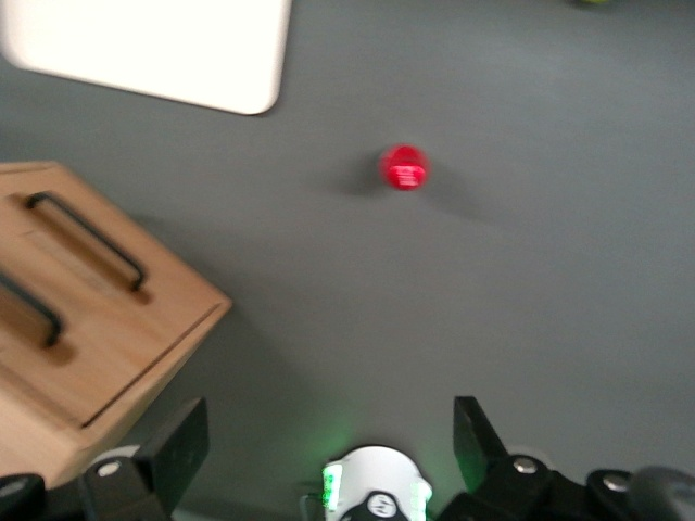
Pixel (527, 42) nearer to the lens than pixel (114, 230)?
Yes.
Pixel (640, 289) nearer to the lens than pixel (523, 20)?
No.
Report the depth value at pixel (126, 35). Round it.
Approximately 22in.
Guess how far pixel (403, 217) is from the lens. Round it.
Approximately 24in.
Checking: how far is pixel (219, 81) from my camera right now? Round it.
Approximately 22in.
